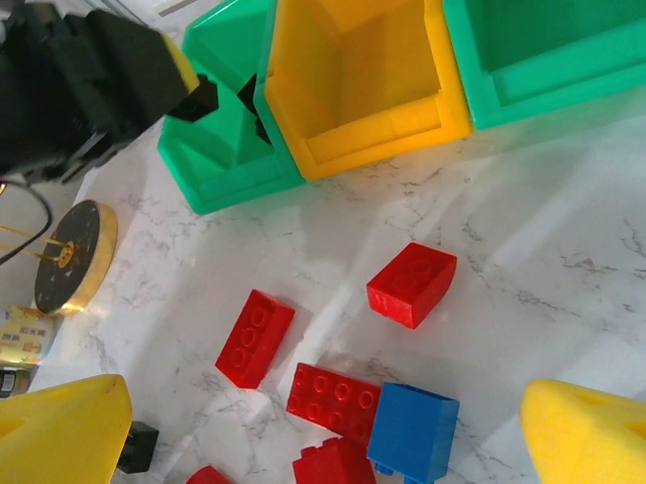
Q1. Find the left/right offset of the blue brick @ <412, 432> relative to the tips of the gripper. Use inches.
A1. That's 1.6 in to the right.

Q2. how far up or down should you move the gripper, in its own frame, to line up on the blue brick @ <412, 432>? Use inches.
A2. Go 3.5 in down.

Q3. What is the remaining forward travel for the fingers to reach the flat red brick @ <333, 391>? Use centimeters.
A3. The flat red brick @ <333, 391>: 10.7 cm.

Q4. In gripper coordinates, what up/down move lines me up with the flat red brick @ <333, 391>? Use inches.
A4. It's 4.1 in down.

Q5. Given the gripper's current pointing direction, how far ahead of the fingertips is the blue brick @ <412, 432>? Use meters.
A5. 0.067 m in the pointing direction.

